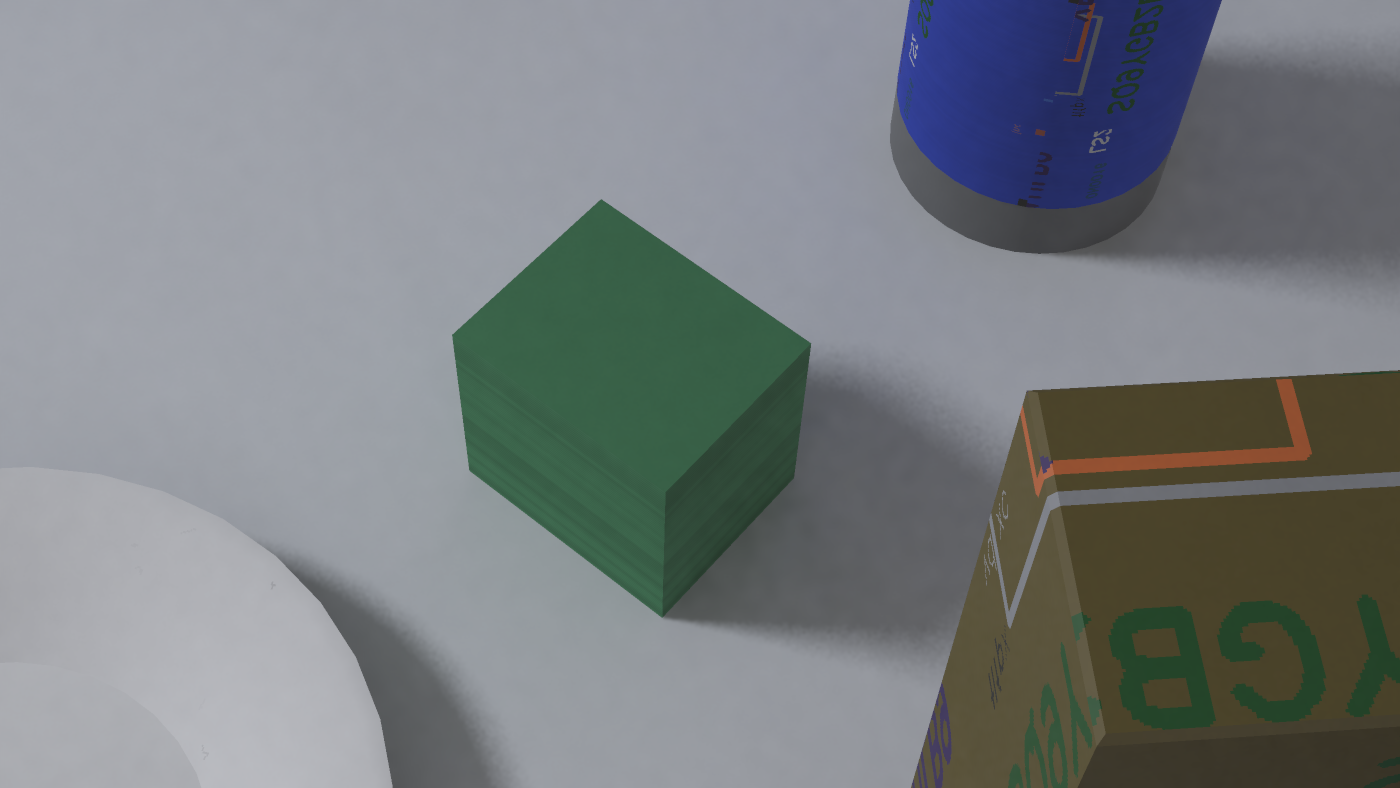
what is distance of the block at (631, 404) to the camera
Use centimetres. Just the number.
35.4
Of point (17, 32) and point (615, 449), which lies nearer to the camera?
point (615, 449)
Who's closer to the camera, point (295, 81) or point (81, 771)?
point (81, 771)
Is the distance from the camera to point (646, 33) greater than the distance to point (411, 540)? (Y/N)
Y
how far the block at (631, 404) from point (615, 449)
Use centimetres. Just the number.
0.9
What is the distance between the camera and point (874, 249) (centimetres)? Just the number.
43.0
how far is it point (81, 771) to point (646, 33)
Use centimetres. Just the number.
19.8
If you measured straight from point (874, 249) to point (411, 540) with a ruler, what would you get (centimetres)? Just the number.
11.3
